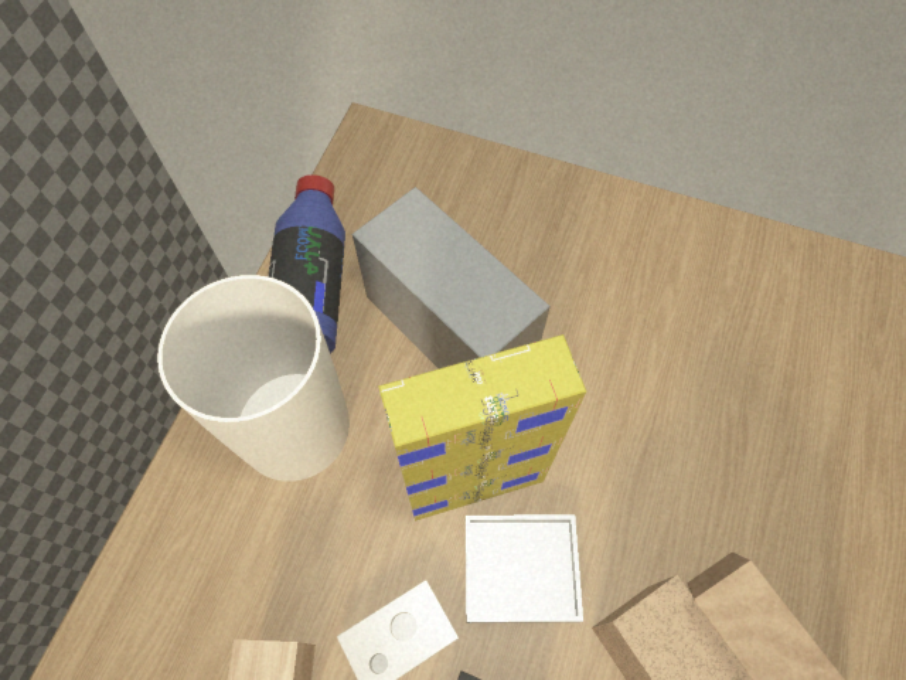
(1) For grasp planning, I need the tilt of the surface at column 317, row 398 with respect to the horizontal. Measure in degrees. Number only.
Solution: 89
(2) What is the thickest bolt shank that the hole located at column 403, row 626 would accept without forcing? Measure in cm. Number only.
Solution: 1.7
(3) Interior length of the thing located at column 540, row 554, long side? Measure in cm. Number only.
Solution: 6.6
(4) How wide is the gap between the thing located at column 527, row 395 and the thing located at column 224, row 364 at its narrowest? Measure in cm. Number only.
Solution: 4.4
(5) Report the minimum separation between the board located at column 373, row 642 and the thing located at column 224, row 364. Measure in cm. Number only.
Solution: 10.0
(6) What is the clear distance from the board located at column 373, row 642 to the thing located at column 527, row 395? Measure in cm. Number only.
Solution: 4.0
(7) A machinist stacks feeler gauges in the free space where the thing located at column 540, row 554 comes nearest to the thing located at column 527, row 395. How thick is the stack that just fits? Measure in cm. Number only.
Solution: 0.9
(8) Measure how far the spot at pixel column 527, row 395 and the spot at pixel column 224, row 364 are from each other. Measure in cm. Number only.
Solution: 22.1
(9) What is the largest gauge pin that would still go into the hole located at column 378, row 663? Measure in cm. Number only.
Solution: 1.1
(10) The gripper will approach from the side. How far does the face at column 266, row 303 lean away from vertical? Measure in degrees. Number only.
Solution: 1
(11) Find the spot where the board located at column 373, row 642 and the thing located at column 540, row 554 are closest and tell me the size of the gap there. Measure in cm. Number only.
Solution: 0.9
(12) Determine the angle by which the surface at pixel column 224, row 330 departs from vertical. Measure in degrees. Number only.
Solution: 1
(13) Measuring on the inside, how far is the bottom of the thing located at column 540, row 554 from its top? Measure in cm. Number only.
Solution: 1.1
